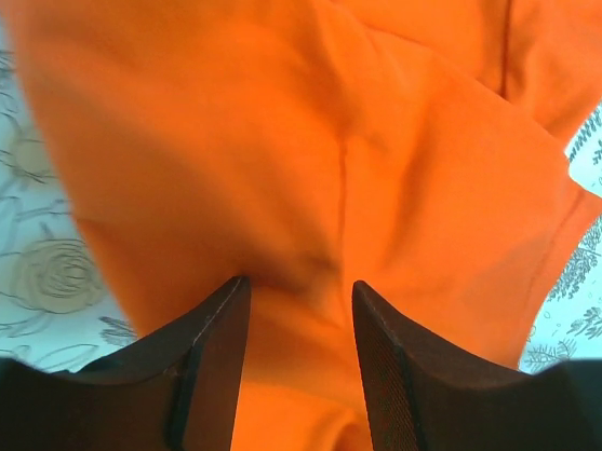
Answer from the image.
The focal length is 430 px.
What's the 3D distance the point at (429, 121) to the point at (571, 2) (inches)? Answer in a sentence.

The direct distance between the point at (429, 121) and the point at (571, 2) works out to 4 in.

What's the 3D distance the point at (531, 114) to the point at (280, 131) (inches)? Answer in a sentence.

The direct distance between the point at (531, 114) and the point at (280, 131) works out to 5 in.

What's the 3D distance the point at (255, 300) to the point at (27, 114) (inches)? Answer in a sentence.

The direct distance between the point at (255, 300) and the point at (27, 114) works out to 4 in.

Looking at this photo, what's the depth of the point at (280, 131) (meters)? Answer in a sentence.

The camera sees the point at (280, 131) at a depth of 0.15 m.

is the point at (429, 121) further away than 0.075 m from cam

Yes

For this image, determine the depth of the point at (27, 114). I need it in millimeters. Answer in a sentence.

Seen from the camera, the point at (27, 114) lies at a depth of 117 mm.

